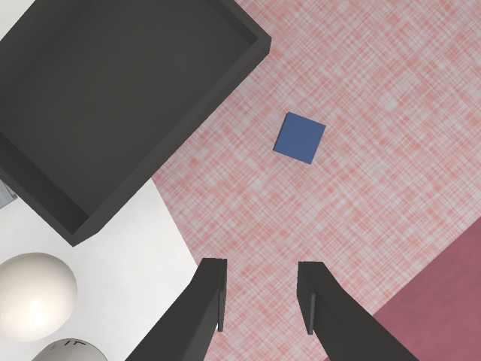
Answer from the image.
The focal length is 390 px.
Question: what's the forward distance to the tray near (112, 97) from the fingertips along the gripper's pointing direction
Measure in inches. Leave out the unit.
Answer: 5.6

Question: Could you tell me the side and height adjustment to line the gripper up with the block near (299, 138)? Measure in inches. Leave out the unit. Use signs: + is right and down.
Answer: 1.2, -2.0

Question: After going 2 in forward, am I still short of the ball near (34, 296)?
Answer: yep

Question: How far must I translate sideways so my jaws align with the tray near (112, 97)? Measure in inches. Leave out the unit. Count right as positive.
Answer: -4.2

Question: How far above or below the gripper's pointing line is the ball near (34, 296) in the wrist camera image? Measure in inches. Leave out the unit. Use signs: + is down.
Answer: 2.0

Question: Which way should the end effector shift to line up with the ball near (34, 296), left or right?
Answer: left

